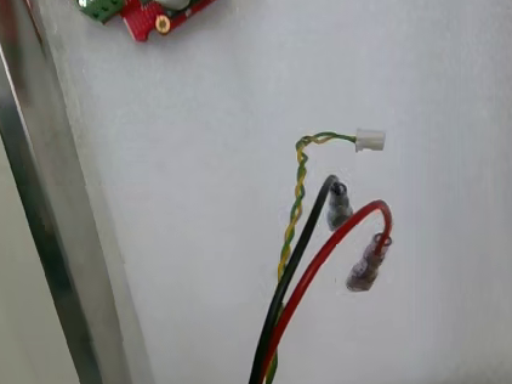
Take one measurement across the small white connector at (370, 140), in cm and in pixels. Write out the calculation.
True size ≈ 1.3 cm
Edge pixels: (356, 140), (385, 140)
Size in the image = 385 − 356 = 29 px
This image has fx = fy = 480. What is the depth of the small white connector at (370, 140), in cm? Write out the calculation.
Depth = focal length × true size ÷ size in the image = 480 × 1.3 ÷ 29 = 21.5 cm
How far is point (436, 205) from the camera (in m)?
0.218
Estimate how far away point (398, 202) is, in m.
0.218
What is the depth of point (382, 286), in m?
0.226
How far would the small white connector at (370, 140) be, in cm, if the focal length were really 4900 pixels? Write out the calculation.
Depth = focal length × true size ÷ size in the image = 4900 × 1.3 ÷ 29 = 219.7 cm
